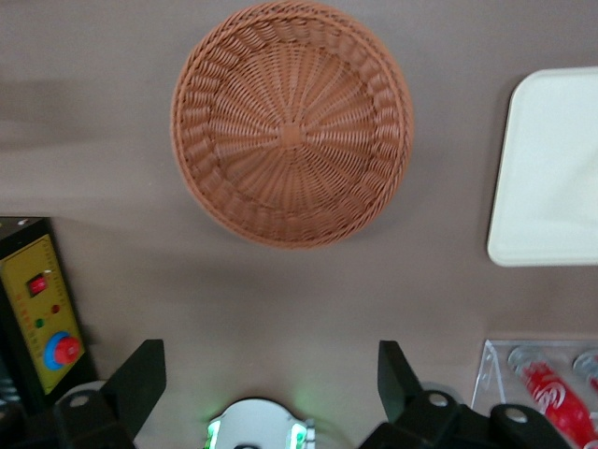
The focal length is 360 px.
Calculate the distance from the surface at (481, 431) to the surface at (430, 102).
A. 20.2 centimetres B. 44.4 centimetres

B

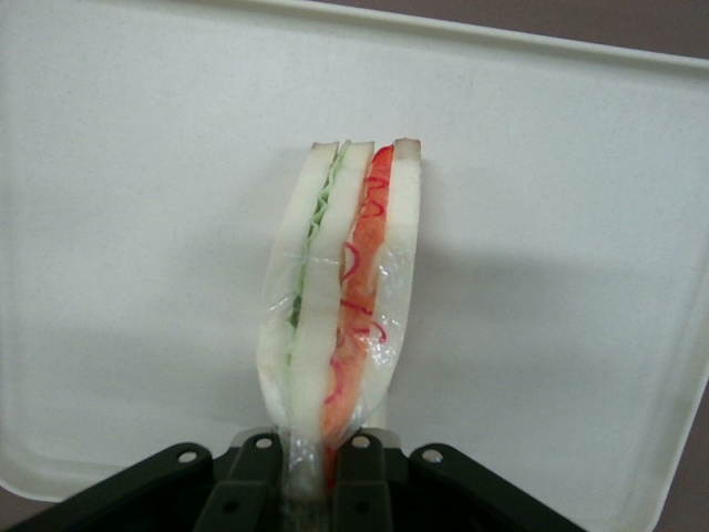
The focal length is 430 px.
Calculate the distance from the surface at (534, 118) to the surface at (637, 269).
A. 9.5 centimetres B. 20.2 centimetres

A

